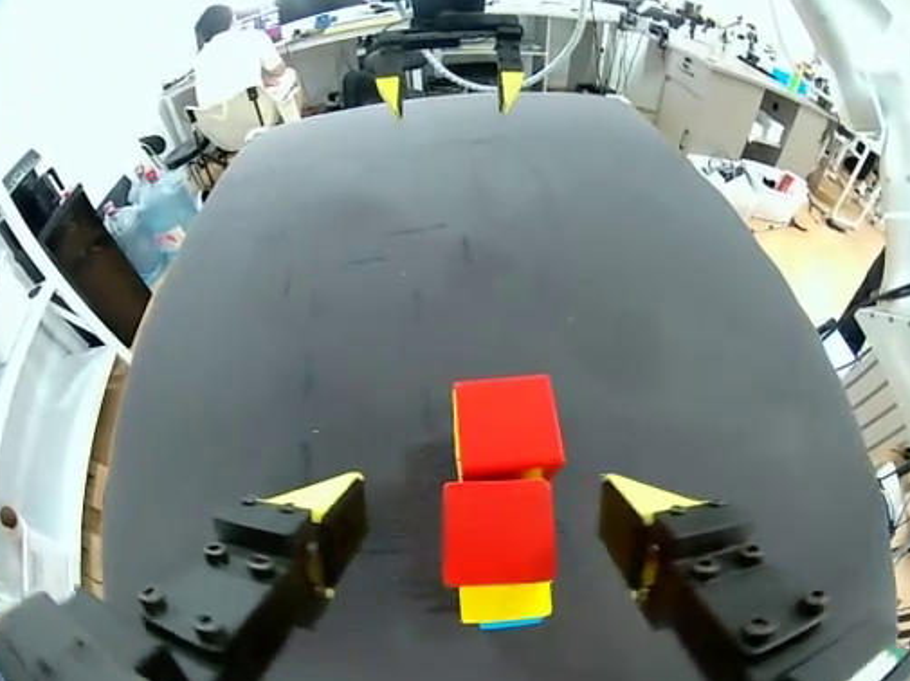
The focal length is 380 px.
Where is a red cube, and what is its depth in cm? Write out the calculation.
Position in the image: (509, 438)
Edges: (454, 434), (560, 425)
Size in pixels = sqrt((560 - 454)^2 + (434 - 425)^2) = 106 px
Physical size ≈ 3.2 cm
Distance from the camera = focal length * physical size / size in pixels = 380 * 3.2 / 106 = 11.5 cm
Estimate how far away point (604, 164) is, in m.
0.417
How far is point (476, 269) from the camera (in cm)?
31.2
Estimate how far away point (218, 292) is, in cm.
30.3
